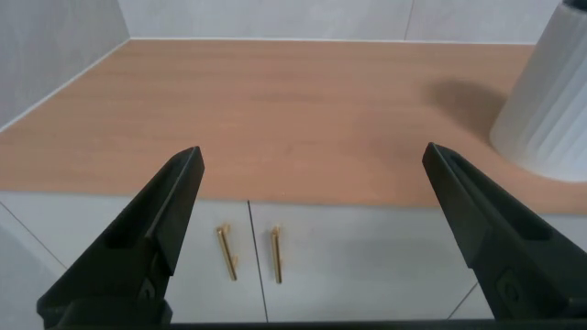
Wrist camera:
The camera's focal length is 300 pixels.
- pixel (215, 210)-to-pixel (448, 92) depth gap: 201 millimetres.
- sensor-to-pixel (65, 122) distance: 529 millimetres.
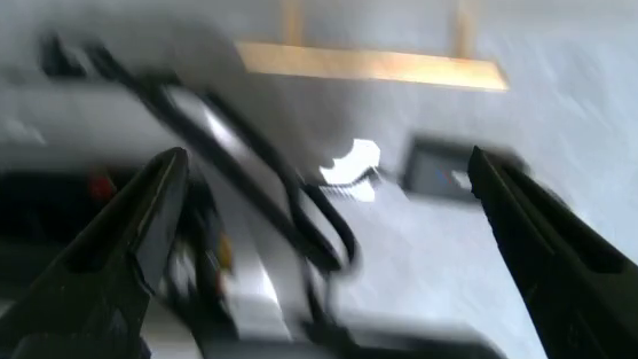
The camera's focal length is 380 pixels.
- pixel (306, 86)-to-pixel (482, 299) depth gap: 191 millimetres.
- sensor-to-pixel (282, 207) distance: 489 millimetres.
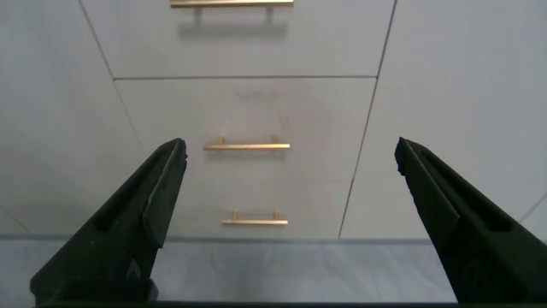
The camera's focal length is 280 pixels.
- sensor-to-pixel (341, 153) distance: 545 millimetres.
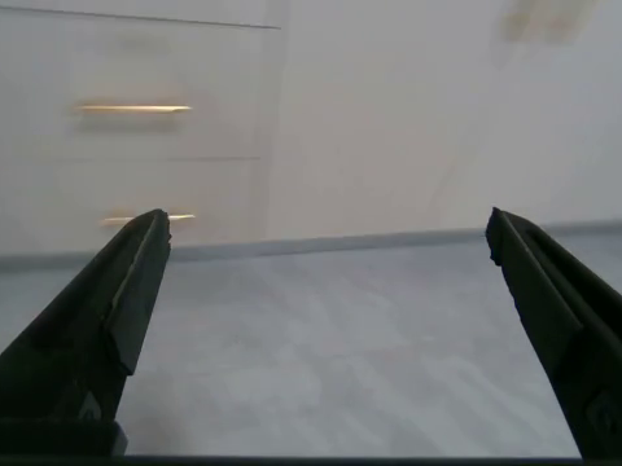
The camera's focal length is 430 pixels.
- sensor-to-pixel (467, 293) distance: 1057 millimetres.
